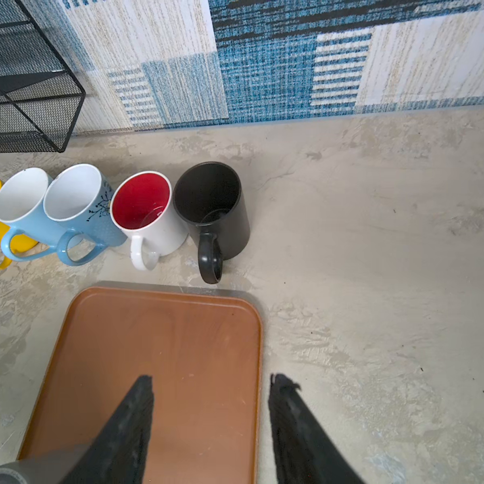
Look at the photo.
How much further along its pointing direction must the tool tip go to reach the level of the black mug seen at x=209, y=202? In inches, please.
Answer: 11.7 in
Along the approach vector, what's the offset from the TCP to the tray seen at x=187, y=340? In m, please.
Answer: 0.185 m
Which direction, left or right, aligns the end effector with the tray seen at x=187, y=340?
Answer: Left
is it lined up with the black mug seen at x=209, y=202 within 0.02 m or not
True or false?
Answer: False
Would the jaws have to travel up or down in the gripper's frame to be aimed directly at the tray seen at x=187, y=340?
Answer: Down
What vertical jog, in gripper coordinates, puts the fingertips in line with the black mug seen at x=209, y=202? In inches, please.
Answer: Down 1.6 in
